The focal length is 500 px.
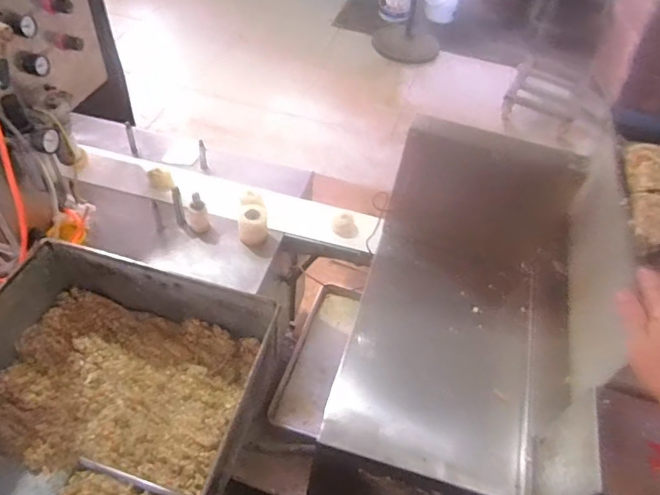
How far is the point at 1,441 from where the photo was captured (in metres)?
0.820

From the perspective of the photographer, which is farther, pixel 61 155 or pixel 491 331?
pixel 61 155

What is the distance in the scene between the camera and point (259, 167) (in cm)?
143.5

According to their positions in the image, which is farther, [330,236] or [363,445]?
[330,236]

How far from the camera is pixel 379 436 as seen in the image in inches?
26.06

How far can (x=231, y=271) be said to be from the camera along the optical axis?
1.169 meters

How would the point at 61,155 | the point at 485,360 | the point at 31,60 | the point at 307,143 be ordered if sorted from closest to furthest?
the point at 485,360 → the point at 31,60 → the point at 61,155 → the point at 307,143

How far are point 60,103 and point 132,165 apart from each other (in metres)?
0.307

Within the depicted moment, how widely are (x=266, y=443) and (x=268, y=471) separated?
0.082 m

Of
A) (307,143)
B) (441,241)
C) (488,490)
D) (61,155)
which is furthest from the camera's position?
(307,143)

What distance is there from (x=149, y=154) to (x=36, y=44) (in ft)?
1.398

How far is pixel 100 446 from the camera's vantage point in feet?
2.645

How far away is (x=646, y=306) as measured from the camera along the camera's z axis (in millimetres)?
493

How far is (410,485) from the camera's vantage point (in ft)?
2.224

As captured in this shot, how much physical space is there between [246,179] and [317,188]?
0.932m

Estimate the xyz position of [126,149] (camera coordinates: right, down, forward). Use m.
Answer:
(-0.578, -0.277, 1.444)

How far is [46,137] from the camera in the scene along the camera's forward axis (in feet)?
3.274

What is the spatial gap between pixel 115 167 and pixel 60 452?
799mm

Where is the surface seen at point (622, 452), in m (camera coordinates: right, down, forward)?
(0.304, 0.213, 0.501)

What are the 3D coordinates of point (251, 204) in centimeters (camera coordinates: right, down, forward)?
(-19.6, -10.6, 126.3)

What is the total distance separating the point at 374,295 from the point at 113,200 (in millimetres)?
785

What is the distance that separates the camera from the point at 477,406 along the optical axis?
0.735 m
